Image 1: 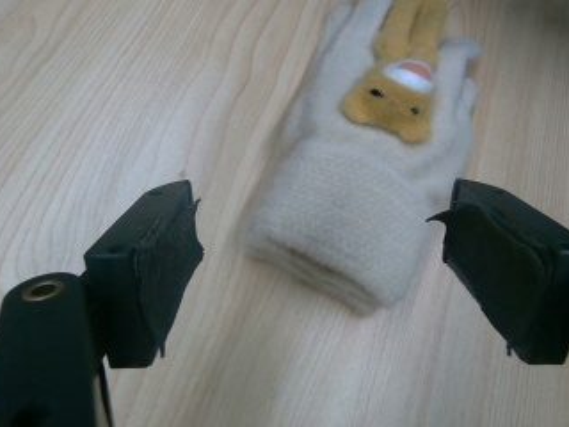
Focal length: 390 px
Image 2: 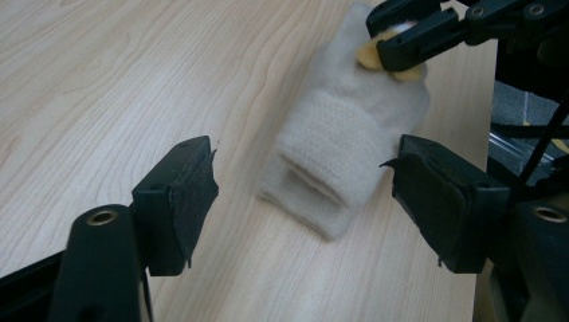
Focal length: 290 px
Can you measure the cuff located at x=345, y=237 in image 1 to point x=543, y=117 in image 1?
Close to 0.180m.
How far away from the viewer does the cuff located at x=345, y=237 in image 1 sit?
It's about 0.169m away.
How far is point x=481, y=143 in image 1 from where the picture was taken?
About 0.233m from the camera.
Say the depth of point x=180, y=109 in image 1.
Looks like 0.213m.
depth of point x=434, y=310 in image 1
It's roughly 0.191m from the lens.
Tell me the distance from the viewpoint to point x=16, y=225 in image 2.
It's about 0.177m away.
